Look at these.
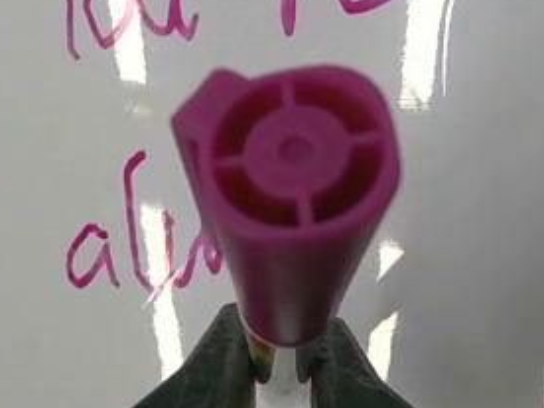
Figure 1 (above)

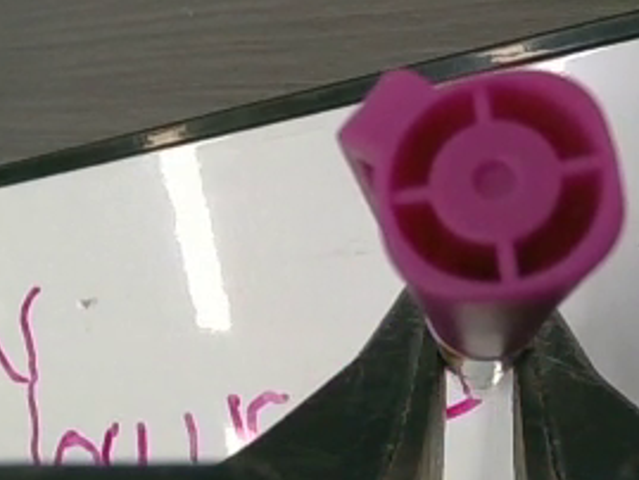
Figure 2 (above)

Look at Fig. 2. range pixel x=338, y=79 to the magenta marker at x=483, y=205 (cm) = 40.7
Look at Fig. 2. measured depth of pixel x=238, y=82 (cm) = 50.8
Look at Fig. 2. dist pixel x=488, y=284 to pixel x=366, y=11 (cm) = 42.0
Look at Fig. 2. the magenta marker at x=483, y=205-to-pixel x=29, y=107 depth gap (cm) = 57.2
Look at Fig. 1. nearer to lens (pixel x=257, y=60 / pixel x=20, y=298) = pixel x=257, y=60
